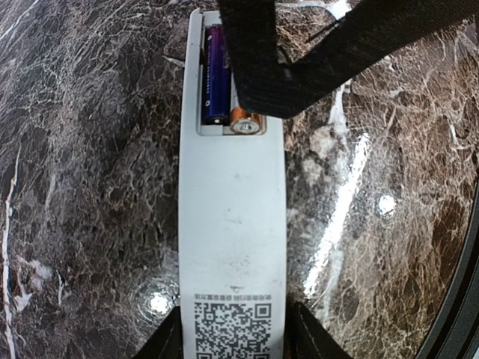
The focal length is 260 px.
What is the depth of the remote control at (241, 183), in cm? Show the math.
Real size ~ 3.5 cm
Edges: (178, 183), (285, 183)
Size in the image = 285 - 178 = 107 px
Depth = focal length * real size / size in the image = 260 * 3.5 / 107 = 8.5 cm
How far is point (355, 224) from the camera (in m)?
0.10
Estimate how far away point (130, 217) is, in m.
0.10
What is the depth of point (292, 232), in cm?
10.0
